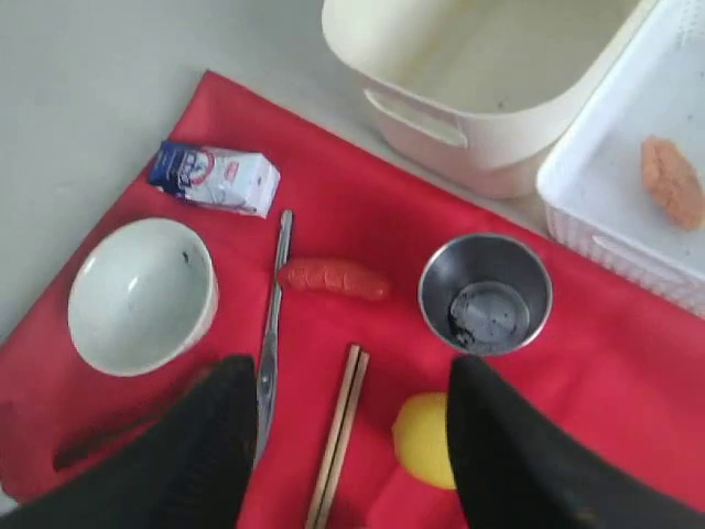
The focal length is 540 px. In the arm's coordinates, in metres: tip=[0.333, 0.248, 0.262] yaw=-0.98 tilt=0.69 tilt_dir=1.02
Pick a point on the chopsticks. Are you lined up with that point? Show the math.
Chopsticks: pixel (337, 435)
Spot straight below the gripper: (472, 392)
Offset right in the image ~ -0.098 m
Offset up in the image ~ -0.033 m
Image right, in the arm's axes = (cos(yaw), sin(yaw)) = (cos(-0.98), sin(-0.98)) = (0.557, -0.830)
Image up, in the arm's axes = (-sin(yaw), cos(yaw)) = (0.830, 0.557)
Move = offset right * image right + offset up * image up = -0.098 * (0.557, -0.830) + (-0.033) * (0.830, 0.557) = (-0.082, 0.063) m
Goal = tip + move = (0.333, 0.248) + (-0.082, 0.063) = (0.251, 0.311) m
Length of the move = sqrt((-0.082)**2 + 0.063**2) = 0.103 m
Lined up (within 0.02 m)? 0.103 >= 0.02, so no
